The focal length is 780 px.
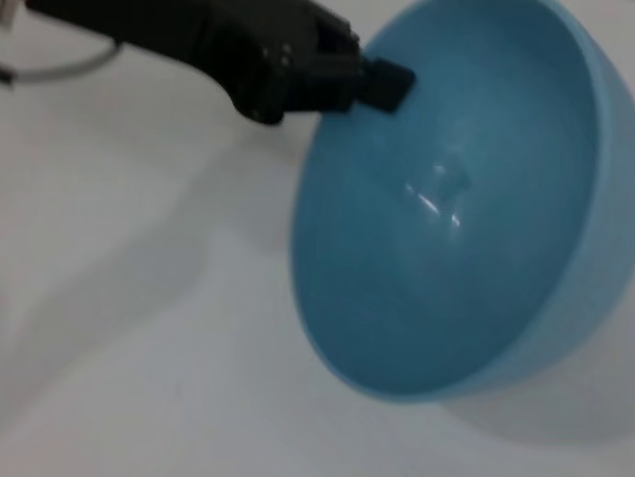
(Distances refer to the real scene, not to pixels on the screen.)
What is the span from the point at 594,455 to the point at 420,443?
0.234 feet

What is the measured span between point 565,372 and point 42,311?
306 millimetres

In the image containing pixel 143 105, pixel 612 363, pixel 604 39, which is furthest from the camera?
pixel 143 105

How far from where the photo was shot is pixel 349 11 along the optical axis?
1.794 ft

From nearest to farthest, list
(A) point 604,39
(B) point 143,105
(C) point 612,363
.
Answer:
(C) point 612,363, (A) point 604,39, (B) point 143,105

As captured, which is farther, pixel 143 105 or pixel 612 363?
pixel 143 105

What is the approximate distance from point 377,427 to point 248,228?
6.04 inches

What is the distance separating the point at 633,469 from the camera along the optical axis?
29.8cm

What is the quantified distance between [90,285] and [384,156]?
213 mm

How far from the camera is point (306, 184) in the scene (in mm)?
361

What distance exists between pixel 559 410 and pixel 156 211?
10.97 inches

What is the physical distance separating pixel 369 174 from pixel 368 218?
21mm

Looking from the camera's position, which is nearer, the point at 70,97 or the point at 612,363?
the point at 612,363

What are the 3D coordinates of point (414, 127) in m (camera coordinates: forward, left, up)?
(0.353, -0.044, 0.050)

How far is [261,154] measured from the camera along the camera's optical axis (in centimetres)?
49.0

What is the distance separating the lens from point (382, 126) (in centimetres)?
35.7

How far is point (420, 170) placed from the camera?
356 mm

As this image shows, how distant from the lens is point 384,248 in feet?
1.163

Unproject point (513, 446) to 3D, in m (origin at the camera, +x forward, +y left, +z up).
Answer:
(0.321, -0.081, -0.085)

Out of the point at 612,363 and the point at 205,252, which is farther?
the point at 205,252

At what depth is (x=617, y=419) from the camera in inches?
12.26

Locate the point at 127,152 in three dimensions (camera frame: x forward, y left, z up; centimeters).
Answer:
(54.3, 12.9, 5.9)

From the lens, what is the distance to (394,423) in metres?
0.347
